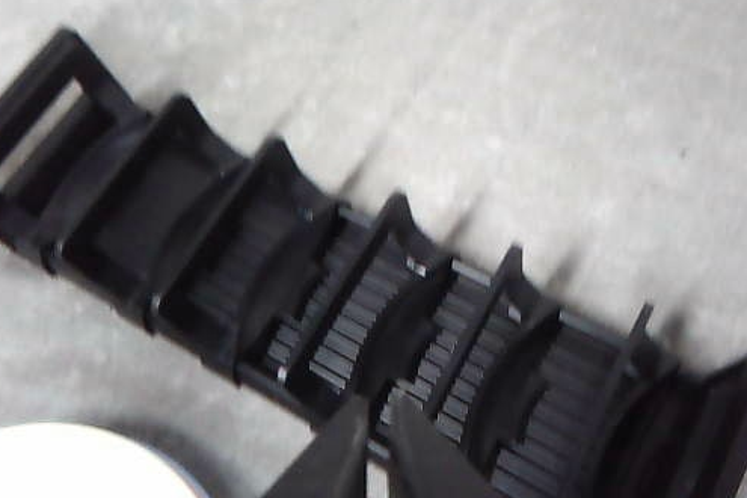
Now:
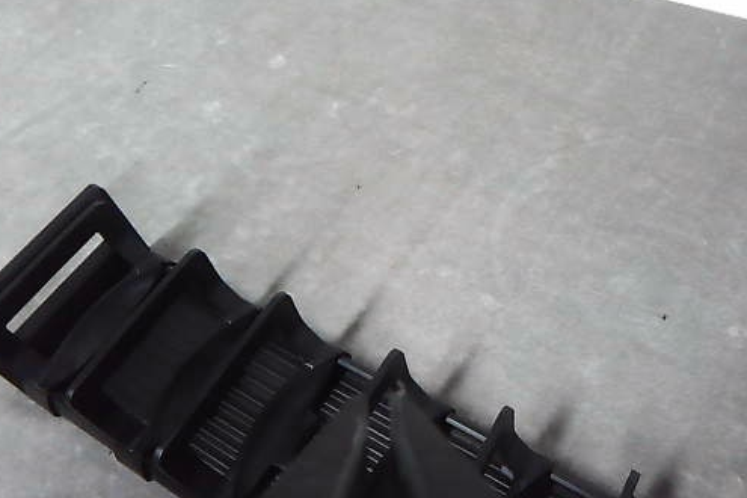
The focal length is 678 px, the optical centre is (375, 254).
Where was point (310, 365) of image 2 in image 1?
[309, 219]
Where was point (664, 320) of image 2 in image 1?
[683, 157]
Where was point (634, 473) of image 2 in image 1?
[647, 306]
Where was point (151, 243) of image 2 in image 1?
[134, 95]
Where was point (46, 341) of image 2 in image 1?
[32, 199]
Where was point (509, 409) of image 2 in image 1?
[517, 249]
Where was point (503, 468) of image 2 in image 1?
[510, 310]
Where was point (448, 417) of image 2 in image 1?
[454, 262]
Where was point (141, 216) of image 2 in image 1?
[120, 67]
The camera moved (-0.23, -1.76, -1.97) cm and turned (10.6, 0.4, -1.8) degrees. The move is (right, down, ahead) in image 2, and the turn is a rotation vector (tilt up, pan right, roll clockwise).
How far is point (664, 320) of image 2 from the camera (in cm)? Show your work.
In image 1: (683, 157)
Lens distortion: small
With the camera's turn undone = (683, 157) rotated by (-10.6, -0.4, 1.8) degrees = (676, 293)
Shift in y = 293 - 320 = -27 px
Pixels from centre = 293 - 254 = 39 px
Depth = (focal length * move down - pixels from centre * move ahead) / shift = (678 * (-1.76) - 39 * (-1.97)) / (-27) = (-1193.28 - (-76.83)) / (-27) = -1116.45 / (-27) = 41.4 cm
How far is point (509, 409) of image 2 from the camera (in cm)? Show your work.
In image 1: (517, 249)
Lens distortion: small
With the camera's turn undone = (517, 249) rotated by (-10.6, -0.4, 1.8) degrees = (512, 380)
Shift in y = 380 - 409 = -29 px
Pixels from centre = 380 - 254 = 126 px
Depth = (focal length * move down - pixels from centre * move ahead) / shift = (678 * (-1.76) - 126 * (-1.97)) / (-29) = (-1193.28 - (-248.22)) / (-29) = -945.06 / (-29) = 32.6 cm
